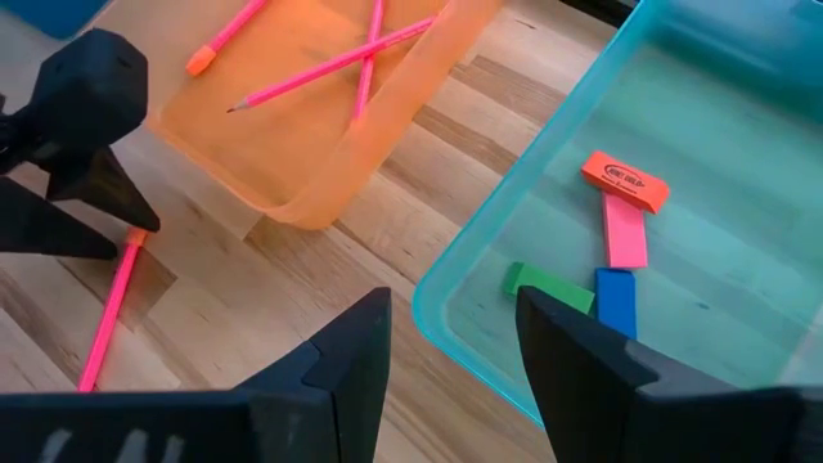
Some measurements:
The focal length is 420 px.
The horizontal offset in the image from the tool tip to the mint-green bin located at column 720, row 129 is 18 cm right.
The remaining forward travel before the fingers are even with the mint-green bin located at column 720, row 129 is 18 cm.
